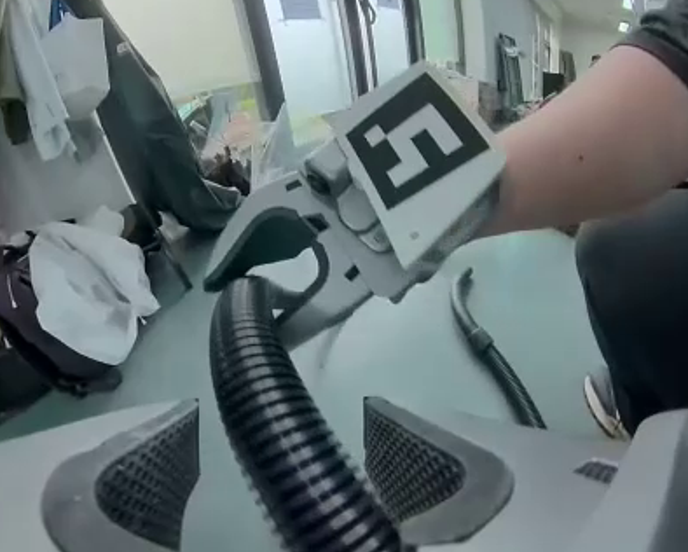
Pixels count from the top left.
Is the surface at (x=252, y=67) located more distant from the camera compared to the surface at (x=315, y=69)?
No
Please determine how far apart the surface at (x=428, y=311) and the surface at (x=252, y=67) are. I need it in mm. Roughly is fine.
1646 millimetres
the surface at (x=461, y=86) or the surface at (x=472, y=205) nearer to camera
The surface at (x=472, y=205)
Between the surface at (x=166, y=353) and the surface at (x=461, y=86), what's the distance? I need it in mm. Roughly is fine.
3157 millimetres
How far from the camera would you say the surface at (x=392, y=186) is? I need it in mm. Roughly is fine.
124 millimetres
